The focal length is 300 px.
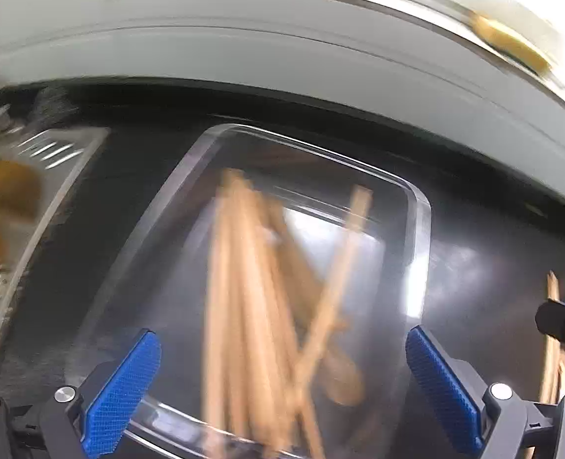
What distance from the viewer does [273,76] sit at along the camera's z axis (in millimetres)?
316

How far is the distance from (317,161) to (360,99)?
110mm

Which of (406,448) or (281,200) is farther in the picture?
(281,200)

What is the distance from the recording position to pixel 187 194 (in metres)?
0.24

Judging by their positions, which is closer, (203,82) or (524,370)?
(524,370)

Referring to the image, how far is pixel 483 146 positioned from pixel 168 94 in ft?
1.33

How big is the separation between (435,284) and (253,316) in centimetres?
17.7

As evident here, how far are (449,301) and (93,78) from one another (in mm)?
516

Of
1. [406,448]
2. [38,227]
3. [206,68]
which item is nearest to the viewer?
[406,448]

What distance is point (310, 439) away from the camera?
17.9 cm

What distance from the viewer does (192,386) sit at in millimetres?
195

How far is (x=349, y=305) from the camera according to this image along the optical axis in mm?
245

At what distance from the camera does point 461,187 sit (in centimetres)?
34.7

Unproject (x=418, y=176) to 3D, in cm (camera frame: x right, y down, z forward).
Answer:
(16.7, -6.6, 34.3)

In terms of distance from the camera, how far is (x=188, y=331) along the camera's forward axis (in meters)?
0.22

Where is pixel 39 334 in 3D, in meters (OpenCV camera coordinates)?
(-0.214, 0.089, 0.192)

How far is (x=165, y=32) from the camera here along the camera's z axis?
10.87 inches

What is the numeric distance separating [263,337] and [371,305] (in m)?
0.10

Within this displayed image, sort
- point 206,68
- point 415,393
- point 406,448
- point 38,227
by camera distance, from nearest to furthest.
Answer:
point 406,448 → point 415,393 → point 38,227 → point 206,68

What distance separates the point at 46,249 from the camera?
23.4 cm

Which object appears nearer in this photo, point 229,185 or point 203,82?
point 229,185

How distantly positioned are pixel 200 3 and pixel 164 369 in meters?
0.34

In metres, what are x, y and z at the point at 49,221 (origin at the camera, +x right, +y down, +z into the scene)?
(-0.236, -0.011, 0.243)
